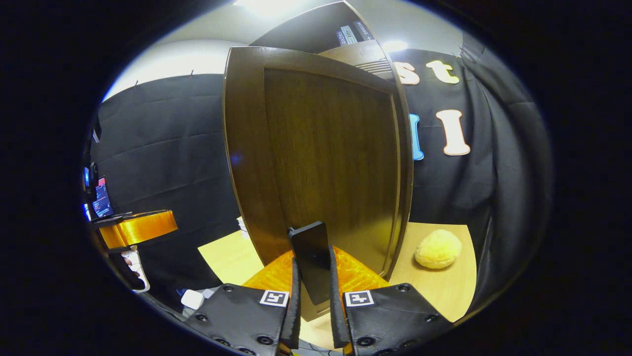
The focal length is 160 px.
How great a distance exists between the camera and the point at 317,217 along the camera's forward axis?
0.176 metres

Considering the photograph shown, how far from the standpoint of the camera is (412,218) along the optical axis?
2.722ft

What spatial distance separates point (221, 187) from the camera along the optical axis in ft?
4.157

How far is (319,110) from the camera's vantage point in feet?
0.516

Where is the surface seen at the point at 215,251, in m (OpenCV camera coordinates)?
(-0.519, 0.403, 0.614)

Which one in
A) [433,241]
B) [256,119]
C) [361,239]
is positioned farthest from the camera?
[433,241]

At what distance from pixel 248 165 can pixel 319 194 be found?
8.5cm

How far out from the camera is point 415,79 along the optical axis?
0.633 meters

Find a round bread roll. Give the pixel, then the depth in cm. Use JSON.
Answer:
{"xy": [437, 248], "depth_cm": 34.8}

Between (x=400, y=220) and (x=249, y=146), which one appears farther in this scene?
(x=400, y=220)

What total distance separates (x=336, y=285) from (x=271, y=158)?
0.402 feet

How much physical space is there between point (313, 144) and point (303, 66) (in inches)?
4.21

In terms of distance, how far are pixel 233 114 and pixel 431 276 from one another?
0.647 meters

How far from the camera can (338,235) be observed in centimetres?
20.1

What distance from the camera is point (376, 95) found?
208 mm

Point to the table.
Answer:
(439, 291)

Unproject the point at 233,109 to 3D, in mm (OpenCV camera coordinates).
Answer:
(-67, -66, 102)

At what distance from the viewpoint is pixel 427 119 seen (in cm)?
67.7
